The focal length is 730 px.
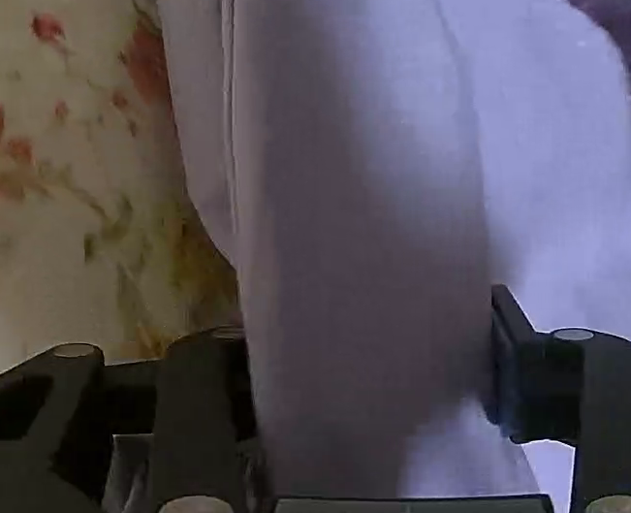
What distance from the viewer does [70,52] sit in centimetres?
16.8

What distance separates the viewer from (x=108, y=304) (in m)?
0.158

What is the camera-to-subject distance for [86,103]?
6.58 inches

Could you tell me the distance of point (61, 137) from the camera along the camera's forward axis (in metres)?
0.161

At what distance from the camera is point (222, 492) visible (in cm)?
7.1

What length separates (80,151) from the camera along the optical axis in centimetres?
16.3

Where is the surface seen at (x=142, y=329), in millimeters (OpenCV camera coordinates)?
(-39, 17, 162)

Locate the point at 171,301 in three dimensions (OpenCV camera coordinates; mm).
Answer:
(-34, 11, 168)

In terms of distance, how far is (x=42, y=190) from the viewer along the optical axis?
0.511 feet

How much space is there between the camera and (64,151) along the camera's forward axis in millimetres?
161

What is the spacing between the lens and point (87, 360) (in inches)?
3.79
